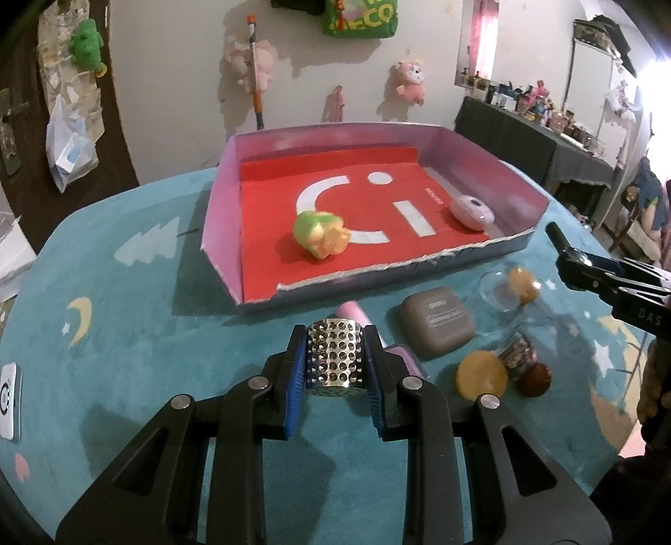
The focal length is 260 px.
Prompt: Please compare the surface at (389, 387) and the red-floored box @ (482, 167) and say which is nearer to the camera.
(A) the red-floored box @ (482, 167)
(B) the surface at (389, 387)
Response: (B) the surface at (389, 387)

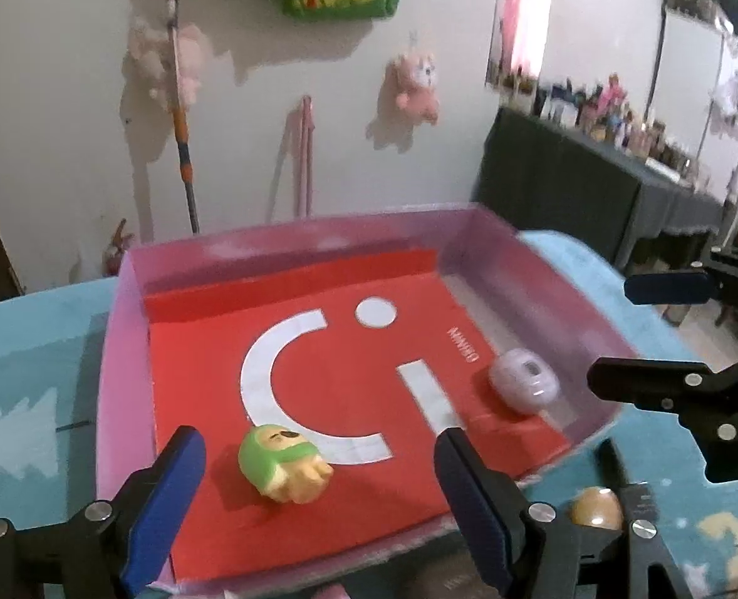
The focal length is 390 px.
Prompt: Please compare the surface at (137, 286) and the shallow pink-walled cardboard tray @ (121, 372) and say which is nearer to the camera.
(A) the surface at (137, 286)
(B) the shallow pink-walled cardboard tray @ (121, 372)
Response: (B) the shallow pink-walled cardboard tray @ (121, 372)

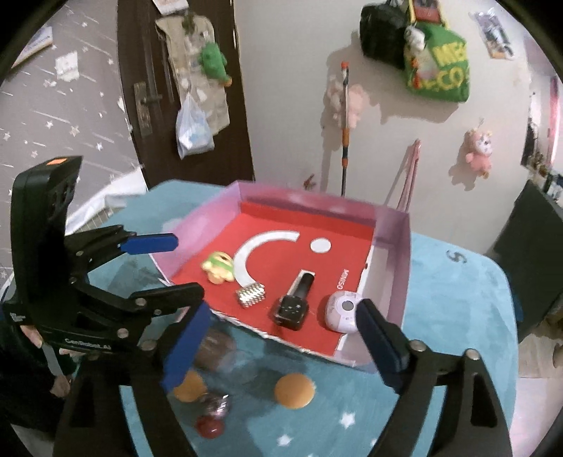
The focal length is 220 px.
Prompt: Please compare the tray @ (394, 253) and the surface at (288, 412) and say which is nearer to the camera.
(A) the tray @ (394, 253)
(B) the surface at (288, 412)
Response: (B) the surface at (288, 412)

